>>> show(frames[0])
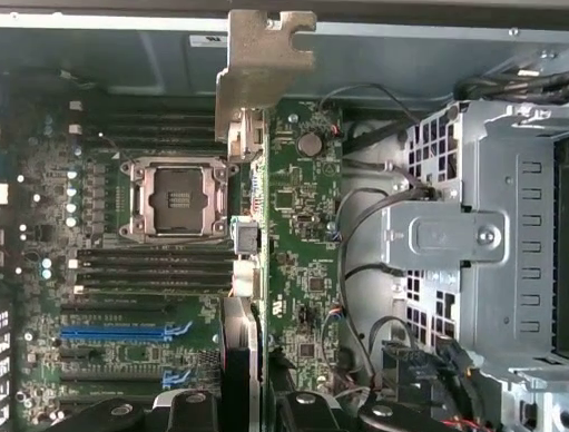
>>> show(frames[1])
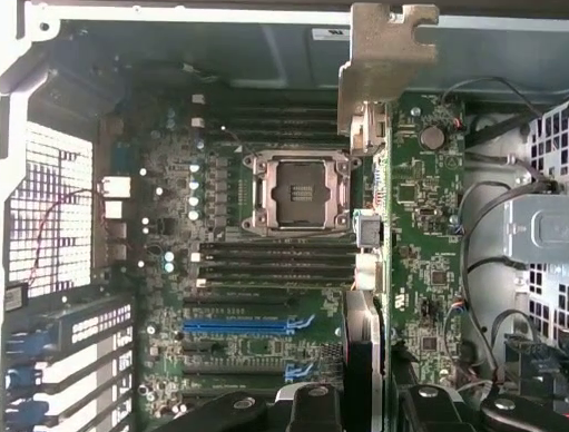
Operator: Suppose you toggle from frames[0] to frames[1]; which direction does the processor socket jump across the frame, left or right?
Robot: right
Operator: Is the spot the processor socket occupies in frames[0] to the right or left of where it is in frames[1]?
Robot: left
